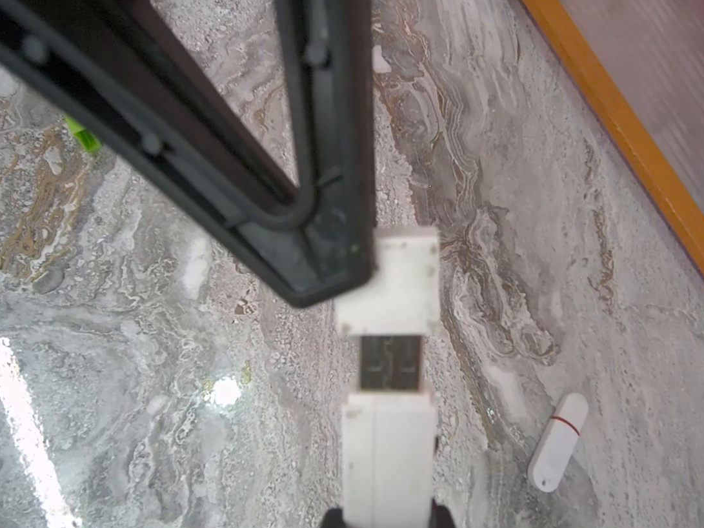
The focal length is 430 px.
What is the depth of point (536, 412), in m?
0.265
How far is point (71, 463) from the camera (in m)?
0.210
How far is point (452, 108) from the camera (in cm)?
30.5
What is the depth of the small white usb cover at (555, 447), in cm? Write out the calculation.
Actual span ~ 5.8 cm
Edges: (538, 489), (579, 394)
Apparent span = sqrt((579 - 538)**2 + (489 - 394)**2) = 103 px
Distance from the camera = focal length * actual span / apparent span = 430 * 5.8 / 103 = 24.2 cm
